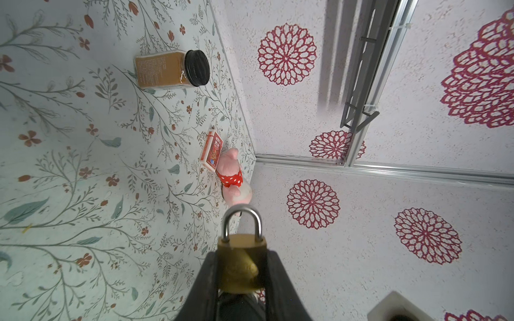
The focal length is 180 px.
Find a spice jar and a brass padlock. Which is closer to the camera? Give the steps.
Spice jar: at (170, 69), depth ~ 24.4 cm
Brass padlock: at (241, 249), depth ~ 8.8 cm
Depths: 8.8 < 24.4
Closer to the camera: brass padlock
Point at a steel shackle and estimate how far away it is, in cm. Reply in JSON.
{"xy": [254, 213], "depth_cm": 9.1}
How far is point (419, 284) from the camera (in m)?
0.54
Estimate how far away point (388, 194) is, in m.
0.69
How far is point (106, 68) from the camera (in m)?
0.23
